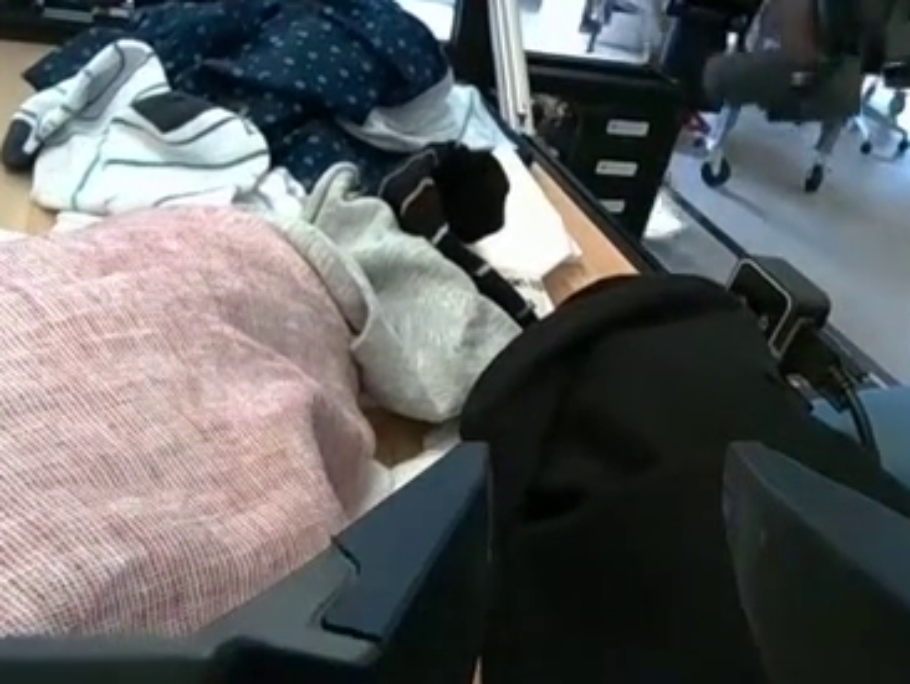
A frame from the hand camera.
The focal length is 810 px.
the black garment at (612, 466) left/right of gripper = right
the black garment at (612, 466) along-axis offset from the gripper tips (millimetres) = 109
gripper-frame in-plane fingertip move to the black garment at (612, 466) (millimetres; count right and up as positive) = 13, -55
